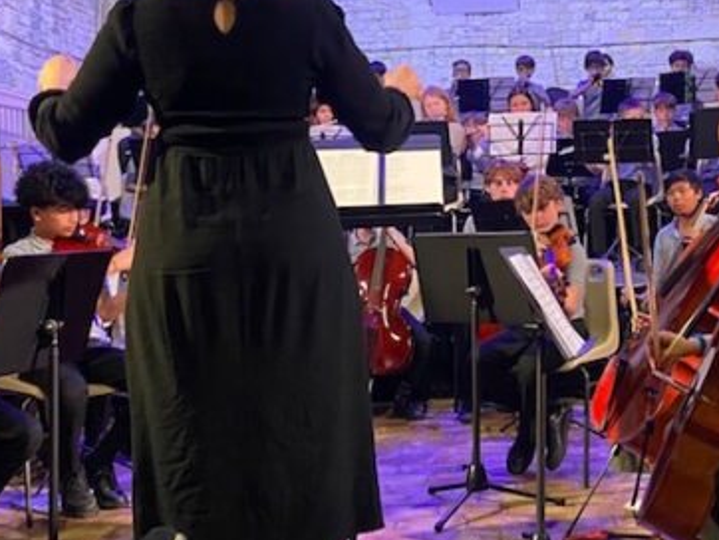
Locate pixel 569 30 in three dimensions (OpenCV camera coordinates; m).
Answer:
(2.72, -3.10, 14.21)

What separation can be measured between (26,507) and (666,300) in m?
2.57

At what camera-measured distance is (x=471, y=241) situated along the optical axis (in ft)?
13.0

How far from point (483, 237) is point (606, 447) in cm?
208

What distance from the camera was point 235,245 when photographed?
84.0 inches

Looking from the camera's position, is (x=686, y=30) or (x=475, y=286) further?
(x=686, y=30)

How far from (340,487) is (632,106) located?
7436 mm

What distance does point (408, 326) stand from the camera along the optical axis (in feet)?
19.8

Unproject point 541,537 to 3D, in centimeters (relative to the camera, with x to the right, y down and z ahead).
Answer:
(56, 81, 349)

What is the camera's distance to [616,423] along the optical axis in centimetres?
330

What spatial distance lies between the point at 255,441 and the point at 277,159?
1.76 ft

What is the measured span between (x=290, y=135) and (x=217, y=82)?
180mm

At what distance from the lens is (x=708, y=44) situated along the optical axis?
13920mm

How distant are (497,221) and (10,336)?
257 centimetres

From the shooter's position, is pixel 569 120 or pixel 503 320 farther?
pixel 569 120

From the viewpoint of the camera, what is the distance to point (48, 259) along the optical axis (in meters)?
3.66

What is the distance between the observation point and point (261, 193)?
215 cm

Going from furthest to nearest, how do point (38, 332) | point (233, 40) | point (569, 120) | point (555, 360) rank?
point (569, 120) → point (555, 360) → point (38, 332) → point (233, 40)

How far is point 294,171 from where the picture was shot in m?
2.18

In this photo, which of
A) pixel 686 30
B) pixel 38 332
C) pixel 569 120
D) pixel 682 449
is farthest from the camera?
pixel 686 30

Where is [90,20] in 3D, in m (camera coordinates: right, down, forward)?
(-3.51, -3.27, 14.79)

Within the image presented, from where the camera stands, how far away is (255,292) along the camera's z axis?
7.05ft
